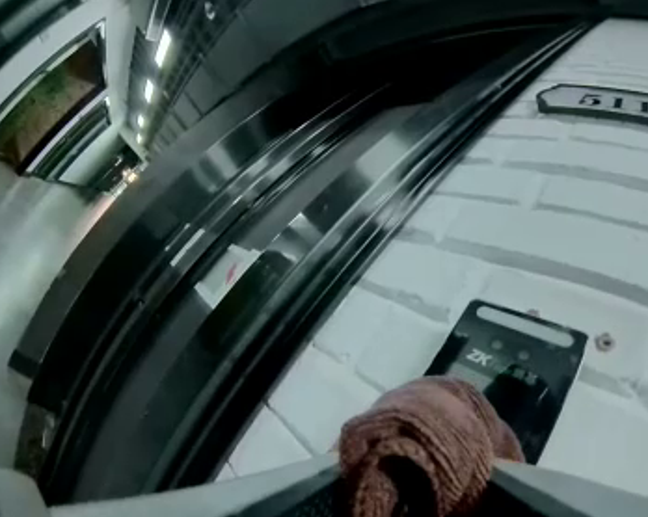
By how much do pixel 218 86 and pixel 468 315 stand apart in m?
4.316

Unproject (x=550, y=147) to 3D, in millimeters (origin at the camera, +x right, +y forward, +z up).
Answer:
(234, 241, 137)

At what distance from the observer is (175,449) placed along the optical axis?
196 mm

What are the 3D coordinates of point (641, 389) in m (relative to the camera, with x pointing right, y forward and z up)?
(0.157, 0.072, -0.062)

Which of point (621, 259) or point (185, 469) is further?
point (185, 469)

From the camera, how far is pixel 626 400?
2.94 inches

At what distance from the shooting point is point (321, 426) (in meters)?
0.175

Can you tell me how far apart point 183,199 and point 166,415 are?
6.344 ft

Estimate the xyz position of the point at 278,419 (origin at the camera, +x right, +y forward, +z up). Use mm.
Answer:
(-41, 200, -120)

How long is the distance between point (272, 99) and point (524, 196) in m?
2.420

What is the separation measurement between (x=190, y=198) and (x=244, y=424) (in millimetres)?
1970

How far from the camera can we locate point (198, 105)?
4.291 m

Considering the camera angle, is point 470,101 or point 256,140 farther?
point 256,140

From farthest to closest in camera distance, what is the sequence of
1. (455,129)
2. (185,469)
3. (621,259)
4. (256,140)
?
(256,140) > (455,129) > (185,469) > (621,259)

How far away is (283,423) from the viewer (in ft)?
0.639

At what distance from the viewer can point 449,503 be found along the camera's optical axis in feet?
0.176

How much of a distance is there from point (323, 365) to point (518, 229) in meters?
0.192

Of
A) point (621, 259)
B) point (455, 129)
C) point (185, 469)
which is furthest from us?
point (455, 129)

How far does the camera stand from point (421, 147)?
292 mm

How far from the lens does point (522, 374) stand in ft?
0.332

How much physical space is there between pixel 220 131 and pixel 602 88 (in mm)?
2258

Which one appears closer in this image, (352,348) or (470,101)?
(352,348)

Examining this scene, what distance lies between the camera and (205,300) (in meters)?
0.895
